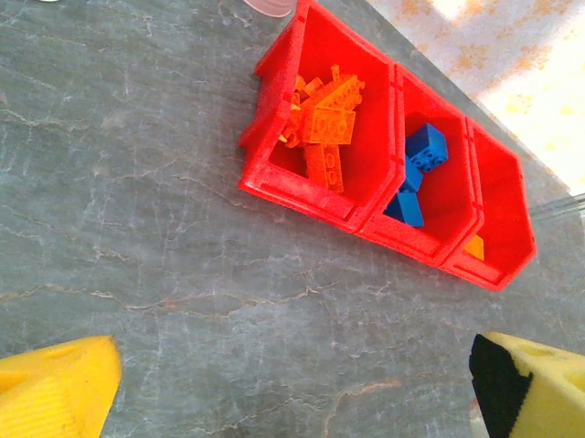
quick check: the blue brick at pixel (427, 152) left or right of the tool tip Answer: right
how far till the fingertips are even with the blue brick at pixel (427, 152)
(Unit: meters) Number only. Answer: 0.322
